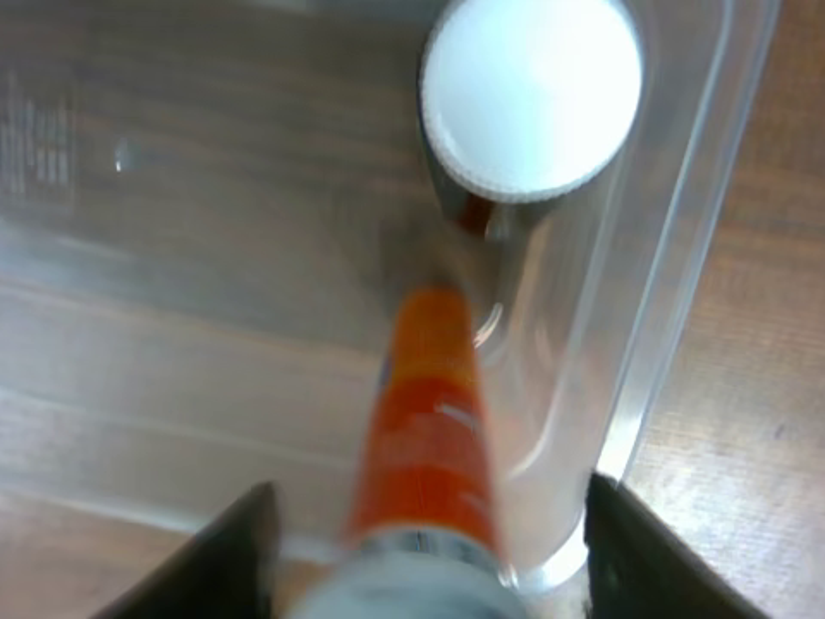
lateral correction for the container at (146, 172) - Left
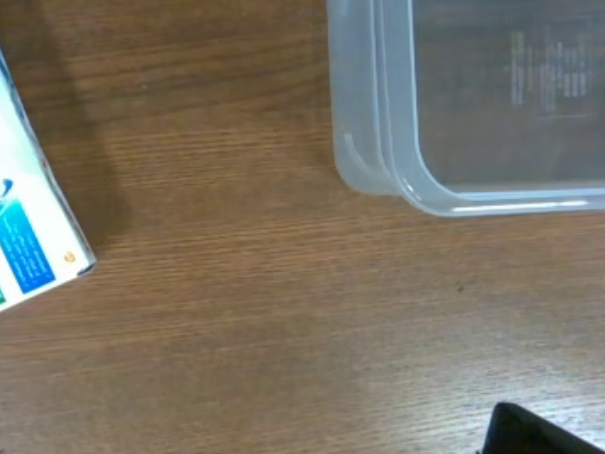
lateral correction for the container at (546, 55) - Right
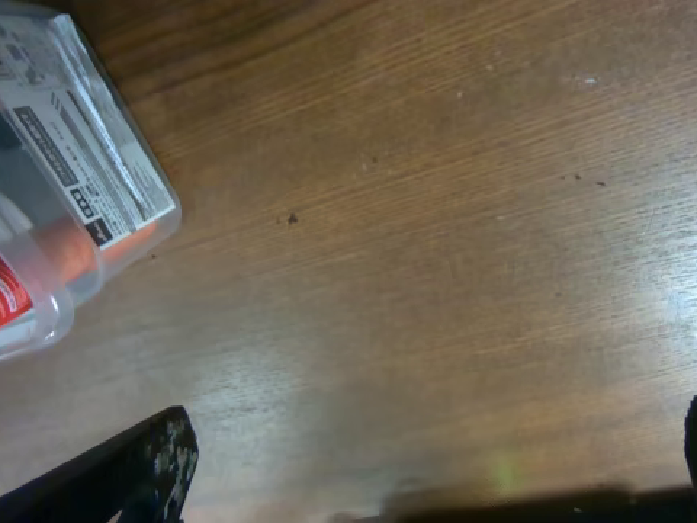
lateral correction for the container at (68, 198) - Left
